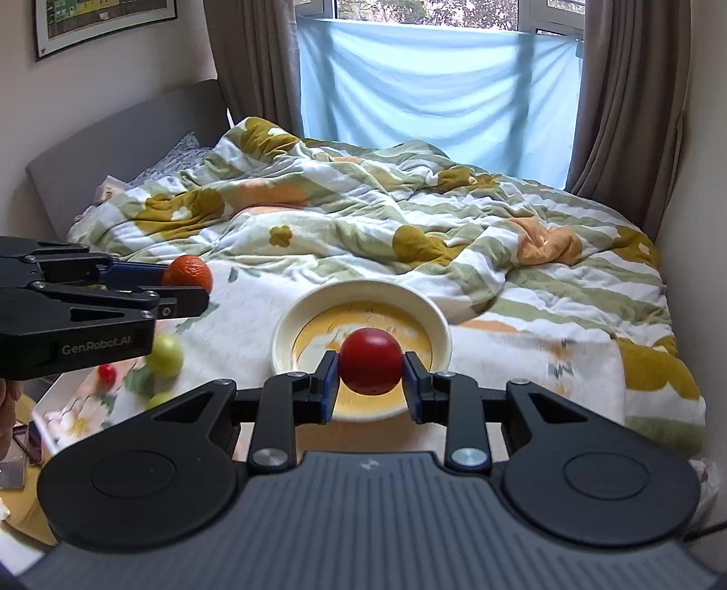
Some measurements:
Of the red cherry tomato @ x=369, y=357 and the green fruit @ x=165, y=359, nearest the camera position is the red cherry tomato.
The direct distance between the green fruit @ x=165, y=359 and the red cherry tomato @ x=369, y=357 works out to 31.9 cm.
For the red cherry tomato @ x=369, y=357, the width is 2.5 cm.
